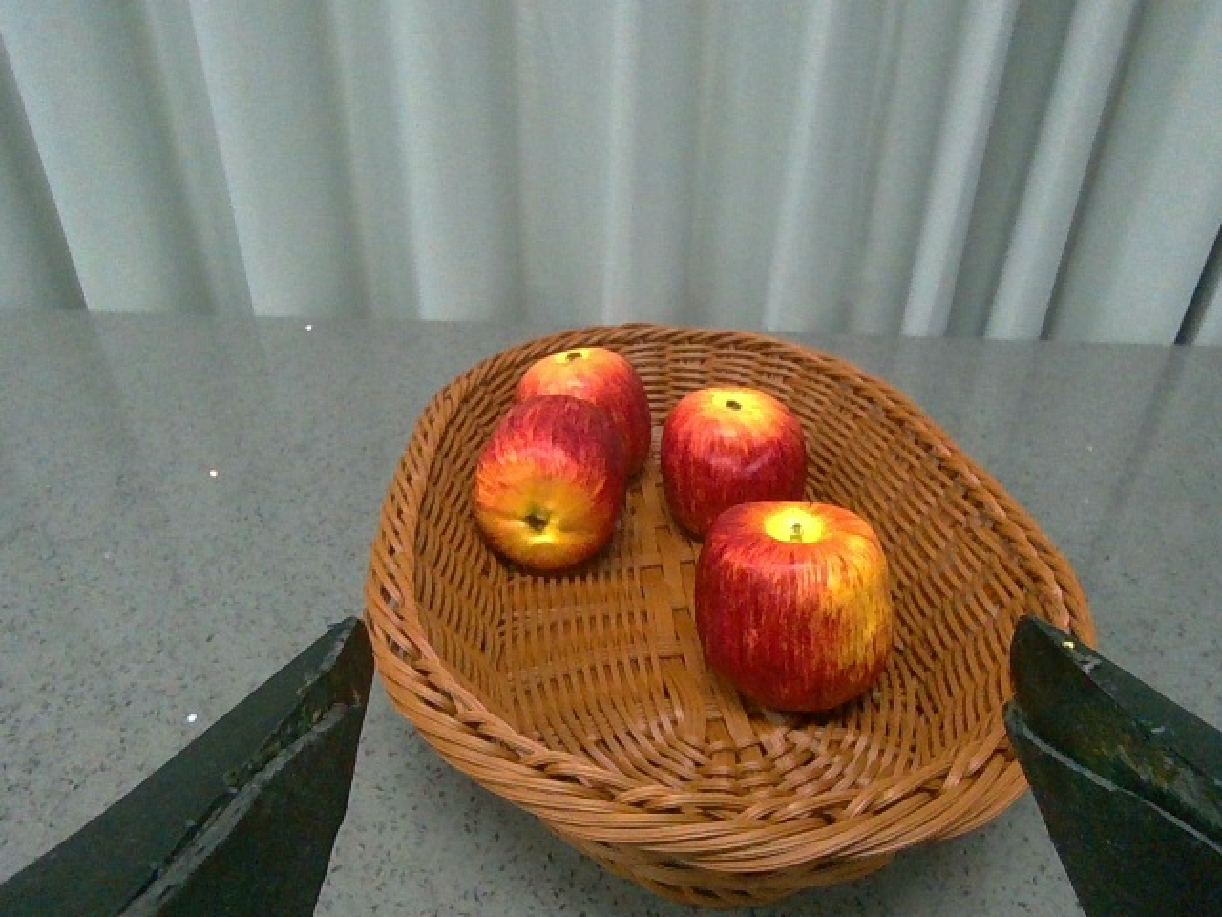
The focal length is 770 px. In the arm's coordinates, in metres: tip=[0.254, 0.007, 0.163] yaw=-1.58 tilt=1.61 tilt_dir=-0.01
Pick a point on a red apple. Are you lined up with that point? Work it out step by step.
Red apple: at (791, 572)
Going straight down, the gripper lands: below the picture
Error right in the picture ~ 0.050 m
Error up in the picture ~ 0.116 m
Picture right, in the arm's axes = (cos(yaw), sin(yaw)) = (cos(-1.58), sin(-1.58)) = (-0.009, -1.000)
Picture up, in the arm's axes = (-sin(yaw), cos(yaw)) = (1.000, -0.009)
Move = error right * picture right + error up * picture up = 0.050 * (-0.009, -1.000) + 0.116 * (1.000, -0.009) = (0.116, -0.051) m
New position = tip + move = (0.254, 0.007) + (0.116, -0.051) = (0.370, -0.044) m
Length of the move = sqrt(0.116**2 + (-0.051)**2) = 0.127 m
Lined up (within 0.02 m)? 0.127 >= 0.02, so no
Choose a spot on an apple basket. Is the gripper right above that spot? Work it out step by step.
Apple basket: at (566, 688)
Going straight down, the gripper lands: below the picture
Error right in the picture ~ -0.022 m
Error up in the picture ~ 0.130 m
Picture right, in the arm's axes = (cos(yaw), sin(yaw)) = (cos(-1.58), sin(-1.58)) = (-0.009, -1.000)
Picture up, in the arm's axes = (-sin(yaw), cos(yaw)) = (1.000, -0.009)
Move = error right * picture right + error up * picture up = -0.022 * (-0.009, -1.000) + 0.130 * (1.000, -0.009) = (0.130, 0.021) m
New position = tip + move = (0.254, 0.007) + (0.130, 0.021) = (0.384, 0.028) m
Length of the move = sqrt(0.130**2 + 0.021**2) = 0.132 m
Lined up (within 0.02 m)? 0.132 >= 0.02, so no
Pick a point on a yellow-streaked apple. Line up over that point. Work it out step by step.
Yellow-streaked apple: at (548, 467)
Going straight down, the gripper lands: below the picture
Error right in the picture ~ -0.032 m
Error up in the picture ~ 0.192 m
Picture right, in the arm's axes = (cos(yaw), sin(yaw)) = (cos(-1.58), sin(-1.58)) = (-0.009, -1.000)
Picture up, in the arm's axes = (-sin(yaw), cos(yaw)) = (1.000, -0.009)
Move = error right * picture right + error up * picture up = -0.032 * (-0.009, -1.000) + 0.192 * (1.000, -0.009) = (0.192, 0.030) m
New position = tip + move = (0.254, 0.007) + (0.192, 0.030) = (0.446, 0.037) m
Length of the move = sqrt(0.192**2 + 0.030**2) = 0.194 m
Lined up before moving (within 0.02 m)? 0.194 >= 0.02, so no
